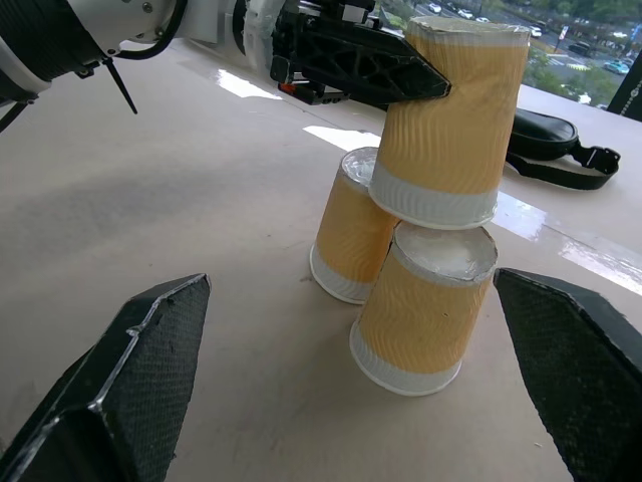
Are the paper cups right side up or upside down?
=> Upside down
Depth to the spot at column 416, row 267, please. Give it in cm. Just the number.
=> 18.5
camera to the spot at column 197, row 344 distance pls
Give it in cm. Just the number.
=> 9.2
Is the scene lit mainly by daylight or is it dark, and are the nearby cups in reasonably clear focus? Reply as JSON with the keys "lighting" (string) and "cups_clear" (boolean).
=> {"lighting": "daylight", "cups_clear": true}
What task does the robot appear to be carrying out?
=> It seems to be stacking paper cups into a small pyramid.
Depth reading at the top cup at pixel column 456, row 121? Give it in cm. Just the number.
=> 16.8
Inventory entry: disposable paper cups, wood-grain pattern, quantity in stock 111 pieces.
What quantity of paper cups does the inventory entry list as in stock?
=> 111 pieces
